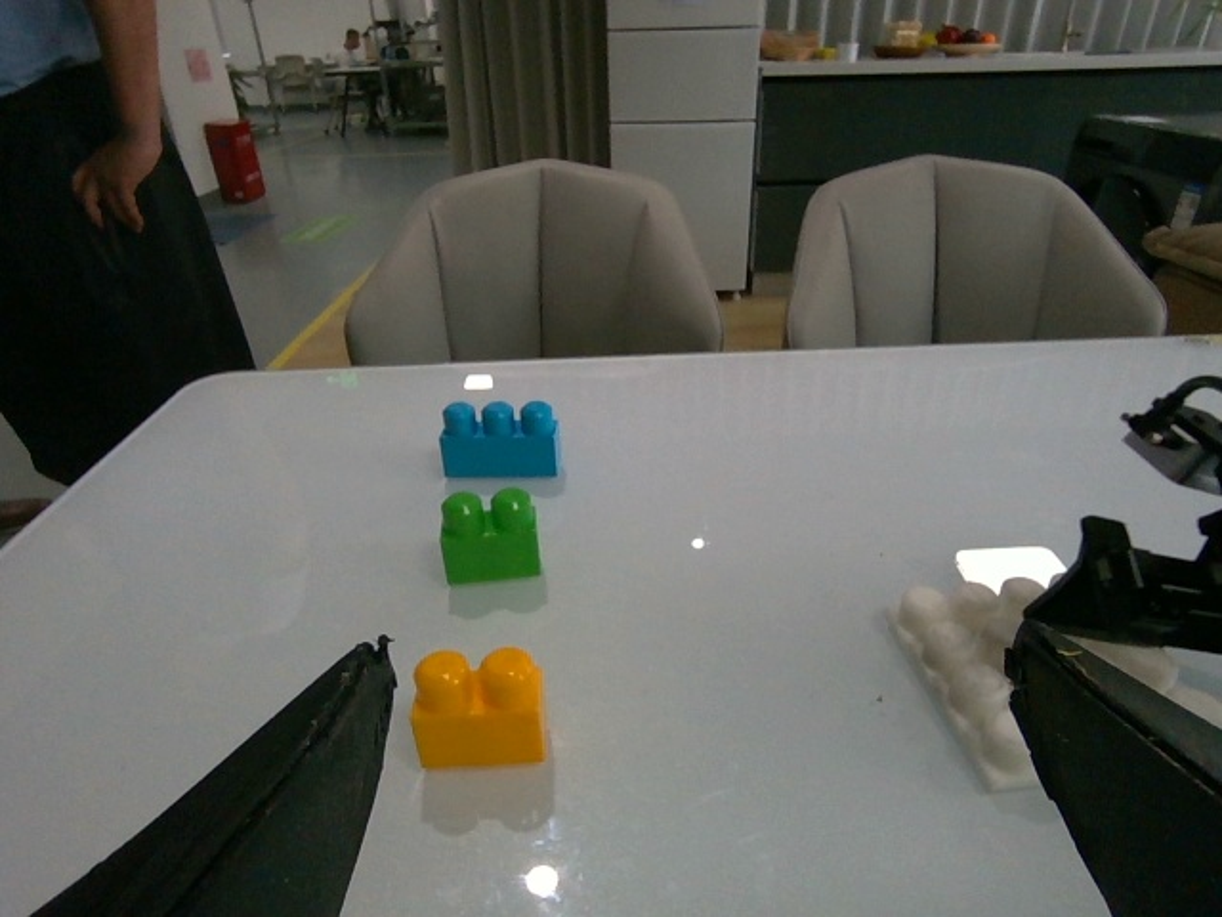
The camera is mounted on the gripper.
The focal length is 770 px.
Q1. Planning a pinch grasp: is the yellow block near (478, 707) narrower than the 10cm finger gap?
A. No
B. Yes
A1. B

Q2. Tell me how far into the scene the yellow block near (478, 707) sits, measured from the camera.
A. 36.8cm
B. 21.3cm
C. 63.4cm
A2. A

